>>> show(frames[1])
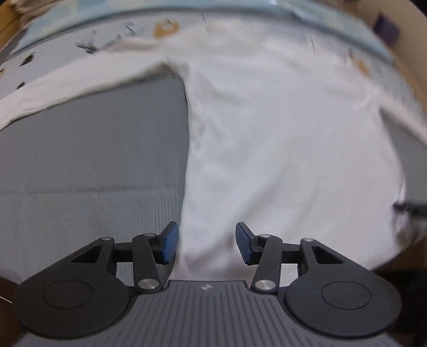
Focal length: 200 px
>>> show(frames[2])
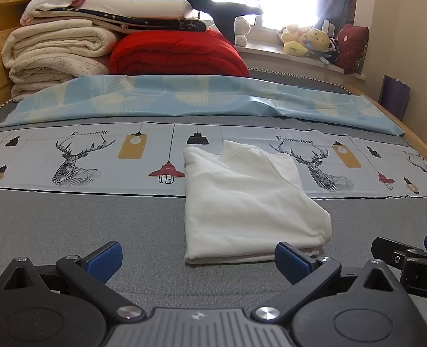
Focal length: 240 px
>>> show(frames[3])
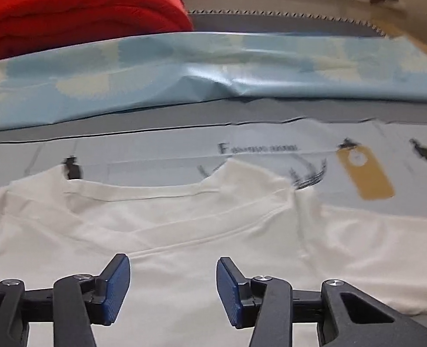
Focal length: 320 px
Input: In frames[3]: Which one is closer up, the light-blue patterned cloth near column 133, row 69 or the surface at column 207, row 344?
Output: the surface at column 207, row 344
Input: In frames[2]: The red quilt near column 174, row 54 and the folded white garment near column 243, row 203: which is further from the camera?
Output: the red quilt
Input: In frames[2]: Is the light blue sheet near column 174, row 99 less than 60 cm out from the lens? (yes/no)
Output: no
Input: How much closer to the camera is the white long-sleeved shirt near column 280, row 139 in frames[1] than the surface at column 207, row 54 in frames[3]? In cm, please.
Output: 45 cm
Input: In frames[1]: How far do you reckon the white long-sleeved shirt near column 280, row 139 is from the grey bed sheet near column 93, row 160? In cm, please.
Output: 25 cm
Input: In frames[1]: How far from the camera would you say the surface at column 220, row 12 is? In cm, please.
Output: 45 cm
